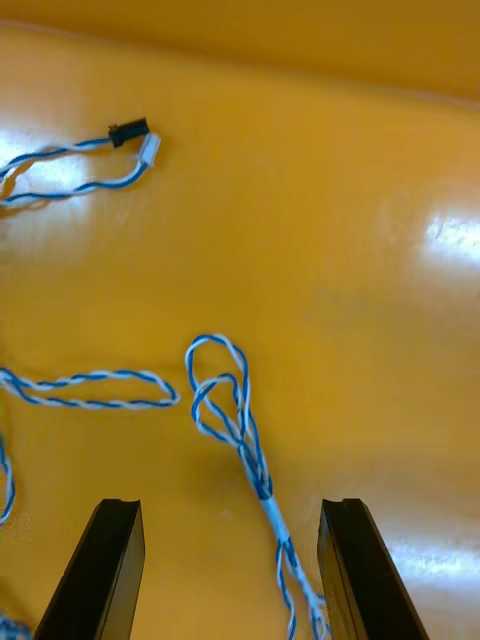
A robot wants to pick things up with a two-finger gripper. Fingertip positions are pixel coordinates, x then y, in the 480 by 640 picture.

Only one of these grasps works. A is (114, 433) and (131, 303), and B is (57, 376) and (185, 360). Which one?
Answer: A

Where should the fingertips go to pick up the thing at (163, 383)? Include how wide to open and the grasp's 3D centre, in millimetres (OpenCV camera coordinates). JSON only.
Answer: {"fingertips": [[120, 411], [124, 327]], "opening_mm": 28, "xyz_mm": [-35, 16, 125]}

